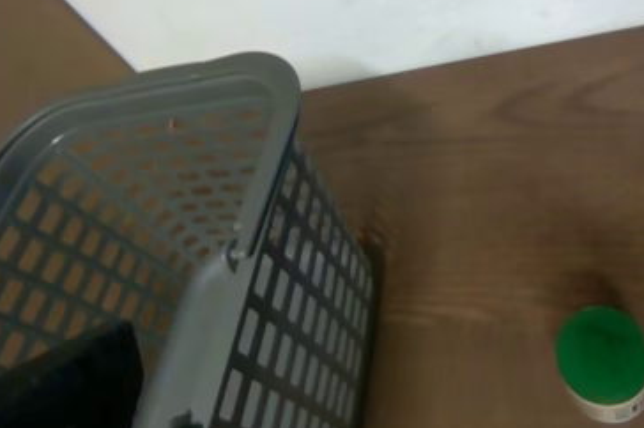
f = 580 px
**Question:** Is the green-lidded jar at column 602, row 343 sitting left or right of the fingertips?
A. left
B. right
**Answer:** B

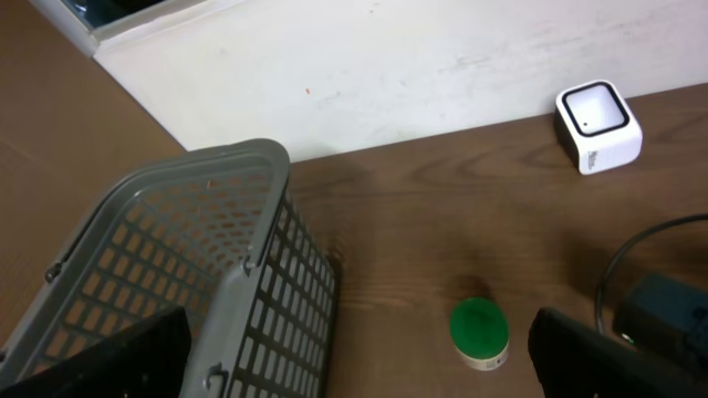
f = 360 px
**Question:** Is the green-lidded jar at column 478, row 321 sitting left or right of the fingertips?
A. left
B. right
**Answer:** B

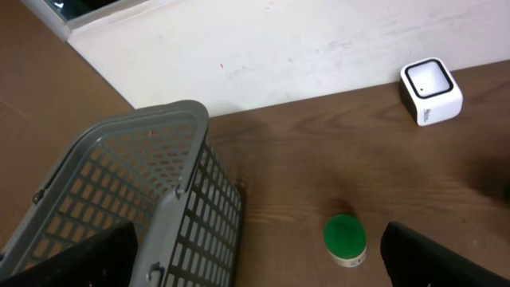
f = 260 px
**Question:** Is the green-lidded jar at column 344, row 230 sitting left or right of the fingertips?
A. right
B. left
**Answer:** A

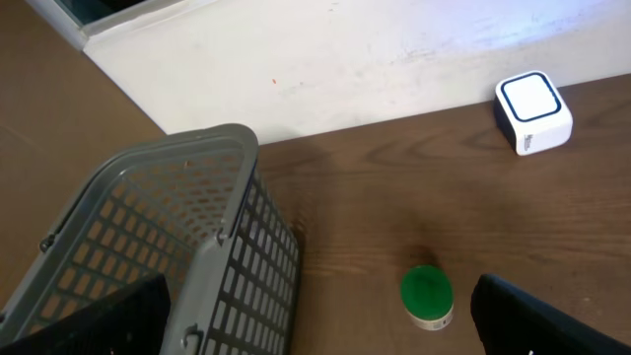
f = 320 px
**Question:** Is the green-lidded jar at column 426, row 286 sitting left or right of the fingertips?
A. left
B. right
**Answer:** B

